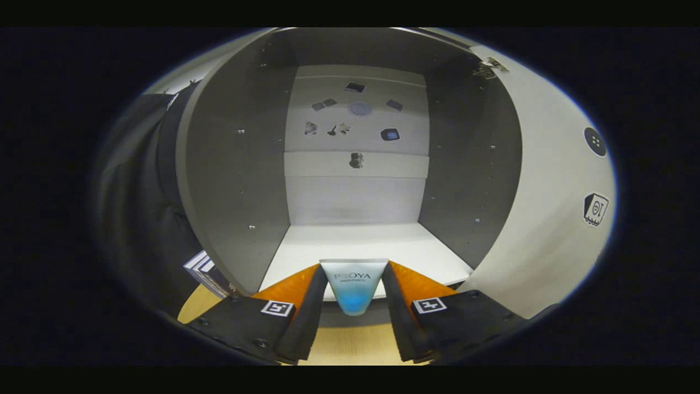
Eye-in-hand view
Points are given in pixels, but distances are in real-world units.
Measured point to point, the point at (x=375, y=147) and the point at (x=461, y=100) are 26 cm apart.
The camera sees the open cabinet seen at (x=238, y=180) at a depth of 21 cm.
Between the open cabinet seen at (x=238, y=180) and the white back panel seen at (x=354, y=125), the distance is 33 cm.
